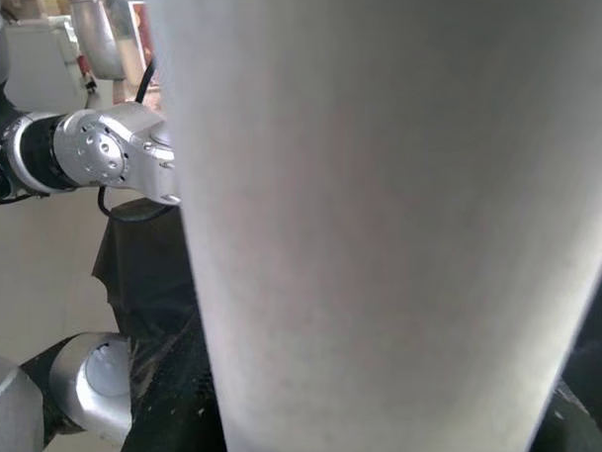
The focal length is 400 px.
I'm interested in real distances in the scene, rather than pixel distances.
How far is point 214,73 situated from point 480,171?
0.03 metres

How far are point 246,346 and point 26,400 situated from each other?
1.314 ft

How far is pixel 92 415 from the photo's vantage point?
0.40 metres

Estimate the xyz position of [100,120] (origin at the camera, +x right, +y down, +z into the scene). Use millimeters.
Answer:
(-136, -72, 270)

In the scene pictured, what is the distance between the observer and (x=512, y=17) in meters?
0.04

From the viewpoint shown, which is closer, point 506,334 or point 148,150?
point 506,334

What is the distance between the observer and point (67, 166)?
0.31 metres

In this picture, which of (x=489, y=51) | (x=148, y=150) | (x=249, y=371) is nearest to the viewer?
(x=489, y=51)

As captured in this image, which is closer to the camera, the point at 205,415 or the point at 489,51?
the point at 489,51

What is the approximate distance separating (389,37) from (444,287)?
0.03 metres

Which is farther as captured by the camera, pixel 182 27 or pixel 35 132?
pixel 35 132

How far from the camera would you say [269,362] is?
5.8 centimetres

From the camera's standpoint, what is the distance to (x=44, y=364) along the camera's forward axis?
409 mm

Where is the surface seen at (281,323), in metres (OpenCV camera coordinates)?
(-0.003, 0.013, 0.054)

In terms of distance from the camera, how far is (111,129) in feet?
0.86

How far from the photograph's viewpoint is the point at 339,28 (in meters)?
0.04

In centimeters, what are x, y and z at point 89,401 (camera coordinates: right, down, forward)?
(-21.1, 17.5, 39.9)

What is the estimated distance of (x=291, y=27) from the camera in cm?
4.1

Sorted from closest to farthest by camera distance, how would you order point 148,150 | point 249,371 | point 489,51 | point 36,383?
point 489,51
point 249,371
point 148,150
point 36,383

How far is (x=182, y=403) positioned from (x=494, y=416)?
0.05 m

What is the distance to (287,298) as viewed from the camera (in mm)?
52
